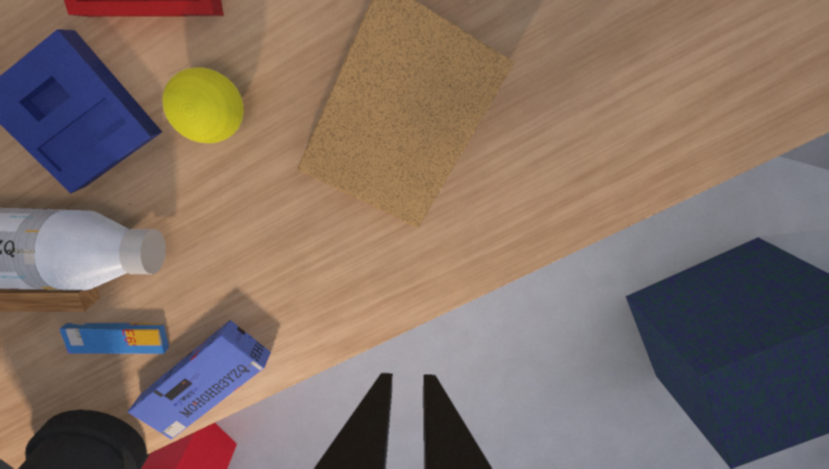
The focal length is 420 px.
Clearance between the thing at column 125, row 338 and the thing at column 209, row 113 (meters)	0.161 m
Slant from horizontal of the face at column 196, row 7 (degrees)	0 degrees
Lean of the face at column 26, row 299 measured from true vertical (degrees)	90 degrees
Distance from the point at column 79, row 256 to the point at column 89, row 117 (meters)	0.085 m
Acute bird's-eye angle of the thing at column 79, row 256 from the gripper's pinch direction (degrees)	1 degree
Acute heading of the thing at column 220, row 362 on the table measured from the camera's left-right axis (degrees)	40 degrees
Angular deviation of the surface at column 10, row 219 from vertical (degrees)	20 degrees
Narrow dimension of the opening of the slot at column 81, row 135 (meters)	0.017 m
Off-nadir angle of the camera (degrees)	24 degrees
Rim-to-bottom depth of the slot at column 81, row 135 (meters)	0.003 m
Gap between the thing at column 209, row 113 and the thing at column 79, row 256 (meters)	0.070 m
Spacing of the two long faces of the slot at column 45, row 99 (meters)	0.014 m
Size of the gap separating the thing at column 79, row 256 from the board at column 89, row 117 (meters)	0.011 m
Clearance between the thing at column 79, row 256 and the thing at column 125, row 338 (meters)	0.052 m
